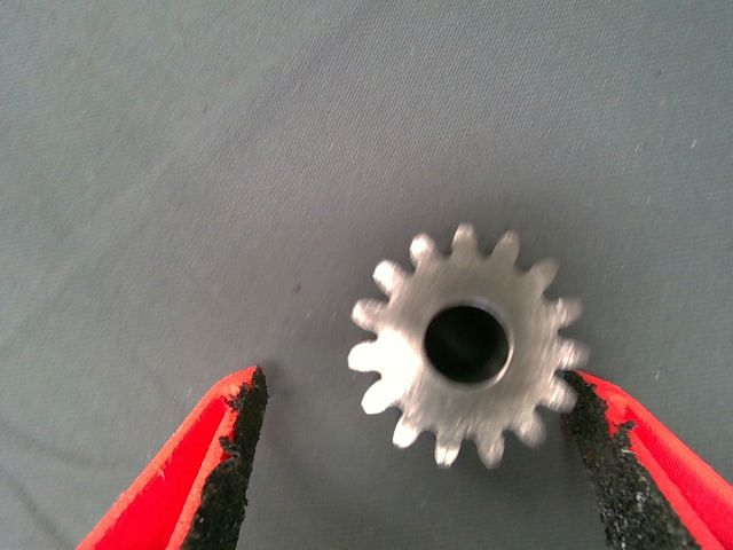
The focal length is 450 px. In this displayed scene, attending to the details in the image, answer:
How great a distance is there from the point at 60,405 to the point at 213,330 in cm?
4.4

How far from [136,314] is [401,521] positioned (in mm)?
80

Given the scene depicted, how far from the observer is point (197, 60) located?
11.2 centimetres

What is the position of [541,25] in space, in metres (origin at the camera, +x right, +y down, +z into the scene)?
(0.040, -0.061, 0.105)

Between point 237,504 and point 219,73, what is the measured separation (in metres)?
0.099

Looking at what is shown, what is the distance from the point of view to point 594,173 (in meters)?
0.103

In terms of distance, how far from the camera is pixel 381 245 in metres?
0.105

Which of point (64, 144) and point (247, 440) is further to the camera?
point (64, 144)

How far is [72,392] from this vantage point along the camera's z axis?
110mm

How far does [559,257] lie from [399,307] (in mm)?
39

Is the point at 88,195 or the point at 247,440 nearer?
the point at 247,440

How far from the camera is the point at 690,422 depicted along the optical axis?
9.8 centimetres

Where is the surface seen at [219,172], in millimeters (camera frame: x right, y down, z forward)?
(-39, -27, 110)

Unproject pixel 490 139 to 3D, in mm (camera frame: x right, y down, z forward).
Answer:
(27, -33, 105)

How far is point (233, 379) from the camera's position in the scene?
0.288ft

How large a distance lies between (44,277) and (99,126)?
0.135 ft

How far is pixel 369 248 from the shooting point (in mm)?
105

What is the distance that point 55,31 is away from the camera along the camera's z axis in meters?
0.116

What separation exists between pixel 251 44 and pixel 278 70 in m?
0.010

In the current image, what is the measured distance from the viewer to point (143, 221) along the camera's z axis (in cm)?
11.1

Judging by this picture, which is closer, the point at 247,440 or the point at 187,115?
the point at 247,440
